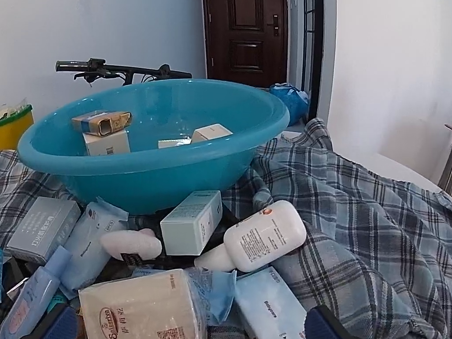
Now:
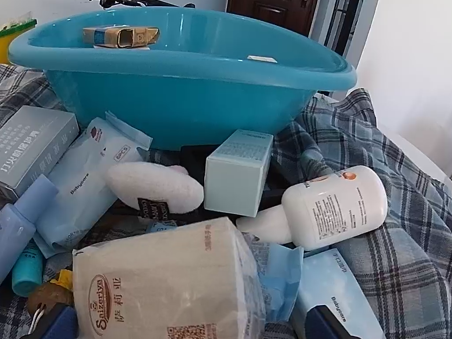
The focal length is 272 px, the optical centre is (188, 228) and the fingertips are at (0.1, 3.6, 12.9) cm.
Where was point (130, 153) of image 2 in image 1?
[115, 225]
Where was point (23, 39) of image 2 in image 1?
[26, 140]
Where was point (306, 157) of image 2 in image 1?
[255, 199]
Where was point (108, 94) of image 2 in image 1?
[96, 184]
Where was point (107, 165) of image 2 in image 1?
[100, 234]
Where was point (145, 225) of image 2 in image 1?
[131, 271]
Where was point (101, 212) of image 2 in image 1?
[102, 265]
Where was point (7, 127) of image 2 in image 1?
[30, 214]
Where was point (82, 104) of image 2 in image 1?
[79, 189]
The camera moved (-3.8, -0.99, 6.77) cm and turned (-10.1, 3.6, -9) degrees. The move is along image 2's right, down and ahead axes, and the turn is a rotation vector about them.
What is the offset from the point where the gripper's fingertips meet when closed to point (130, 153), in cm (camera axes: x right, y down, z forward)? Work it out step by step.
In image 1: (115, 225)
Lens distortion: small
Without the rotation = (115, 225) rotated by (10.1, -3.6, 9) degrees = (100, 163)
Disparity in x = 100 − 130 = -30 px
Pixels from centre = 100 − 188 = -88 px
Depth = (focal length × move right − pixels from centre × move ahead) / disparity = (272 × (-3.8) − (-88) × 6.77) / (-30) = (-1033.6 − (-595.76)) / (-30) = -437.84 / (-30) = 14.6 cm
Right of the camera ≈ -3.3 cm
Down from the camera ≈ -4.2 cm
Offset = (right, down, depth) − fingertips = (-3.3, -4.2, 14.6) − (0.1, 3.6, 12.9) = (-3.4, -7.8, 1.7) cm
Would closing now pinch that exact spot? no
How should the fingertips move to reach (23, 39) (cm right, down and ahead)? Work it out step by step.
In image 1: (26, 140)
Lens distortion: too large to triangulate
Depth ≈ 16.6 cm
Right of the camera ≈ -14.9 cm
Down from the camera ≈ -17.0 cm
Offset = (right, down, depth) − fingertips = (-14.9, -17.0, 16.6) − (0.1, 3.6, 12.9) = (-15.0, -20.6, 3.7) cm
Would closing now pinch that exact spot? no
